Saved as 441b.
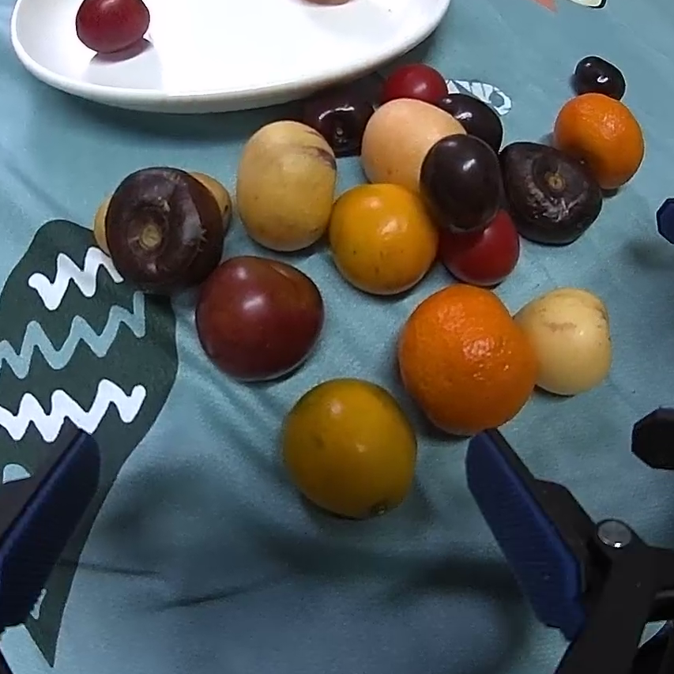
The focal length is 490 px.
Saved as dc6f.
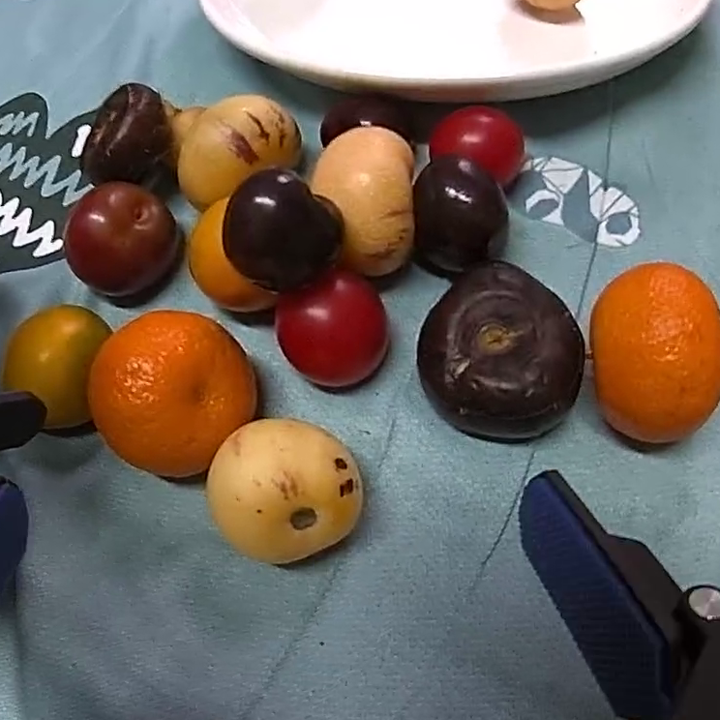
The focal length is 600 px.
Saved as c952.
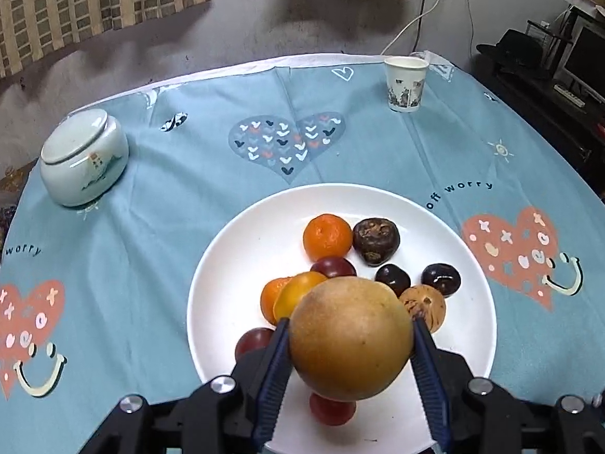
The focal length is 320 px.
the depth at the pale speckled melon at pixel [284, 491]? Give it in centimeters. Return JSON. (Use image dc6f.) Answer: {"answer_cm": 13.2}
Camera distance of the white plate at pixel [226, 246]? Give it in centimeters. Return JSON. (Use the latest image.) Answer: {"answer_cm": 26.5}
